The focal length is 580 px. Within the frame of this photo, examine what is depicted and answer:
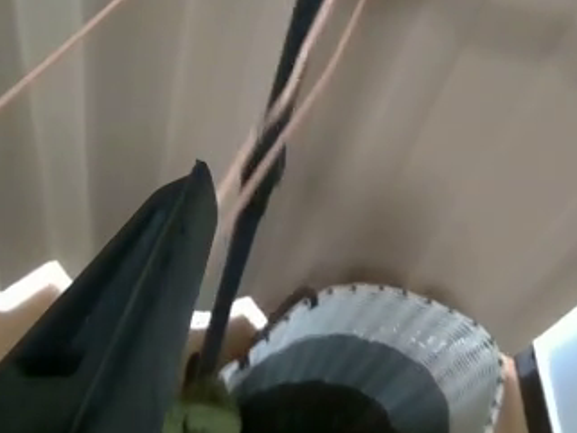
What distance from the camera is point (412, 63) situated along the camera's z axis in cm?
77.0

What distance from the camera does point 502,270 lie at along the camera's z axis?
3.635ft

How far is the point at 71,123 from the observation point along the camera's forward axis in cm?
86.2

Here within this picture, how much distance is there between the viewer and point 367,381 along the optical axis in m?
0.998

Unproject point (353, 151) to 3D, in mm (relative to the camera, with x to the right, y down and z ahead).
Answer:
(103, -99, 900)

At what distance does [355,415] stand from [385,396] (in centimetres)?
8.0

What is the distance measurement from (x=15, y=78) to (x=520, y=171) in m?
0.723

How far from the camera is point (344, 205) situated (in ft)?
3.253

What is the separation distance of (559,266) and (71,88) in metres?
0.878

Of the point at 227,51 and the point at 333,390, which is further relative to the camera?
the point at 333,390

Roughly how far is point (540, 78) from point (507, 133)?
0.350 ft

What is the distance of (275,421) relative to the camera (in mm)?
1039

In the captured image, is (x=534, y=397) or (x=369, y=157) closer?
(x=369, y=157)

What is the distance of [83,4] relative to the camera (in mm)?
706

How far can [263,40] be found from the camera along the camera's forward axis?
75.3cm

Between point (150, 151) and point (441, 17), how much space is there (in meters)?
0.467

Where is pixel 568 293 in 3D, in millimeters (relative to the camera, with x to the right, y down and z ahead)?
(568, 158, 1113)

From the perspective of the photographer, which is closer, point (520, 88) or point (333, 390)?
point (520, 88)

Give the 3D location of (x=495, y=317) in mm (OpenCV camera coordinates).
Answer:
(453, 222, 1229)

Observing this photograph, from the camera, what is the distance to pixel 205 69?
2.596ft

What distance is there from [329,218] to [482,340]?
1.088 feet
